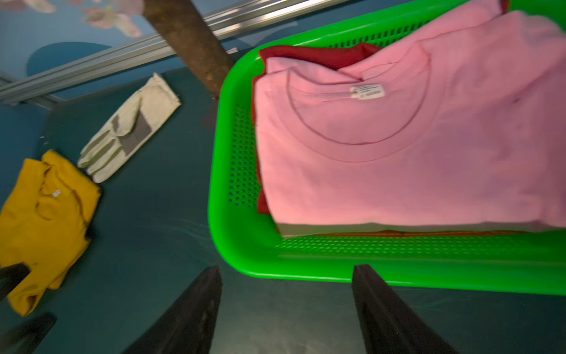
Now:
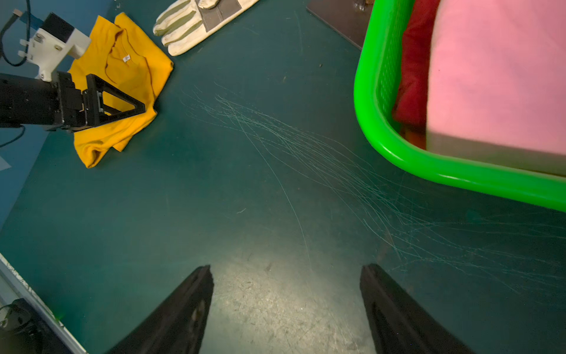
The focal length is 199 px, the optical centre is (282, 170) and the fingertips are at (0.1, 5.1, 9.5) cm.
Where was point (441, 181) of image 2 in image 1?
[275, 278]
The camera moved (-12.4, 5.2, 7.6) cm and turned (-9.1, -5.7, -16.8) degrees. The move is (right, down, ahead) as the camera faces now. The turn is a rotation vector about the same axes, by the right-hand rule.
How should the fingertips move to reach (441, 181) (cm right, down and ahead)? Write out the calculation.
Match in image 1: (275, 278)
Lens distortion: small
Without the rotation = (275, 278) rotated by (9.1, 5.7, 16.8) degrees = (270, 237)
Disparity in x = 270 - 441 = -171 px
Pixels from centre = 270 - 282 = -12 px
Depth = (focal length * move right - pixels from centre * move ahead) / disparity = (199 * (-12.4) - (-12) * 7.6) / (-171) = (-2467.6 - (-91.2)) / (-171) = -2376.4 / (-171) = 13.9 cm
Right of the camera = (x - centre x) * depth / focal length = (441 - 282) * 13.9 / 199 = 11.1 cm
Down from the camera = (y - centre y) * depth / focal length = (181 - 170) * 13.9 / 199 = 0.8 cm
Offset = (right, down, depth) - fingertips = (11.1, 0.8, 13.9) - (0.1, 5.1, 9.5) = (11.0, -4.3, 4.4) cm
Between the fingers? no
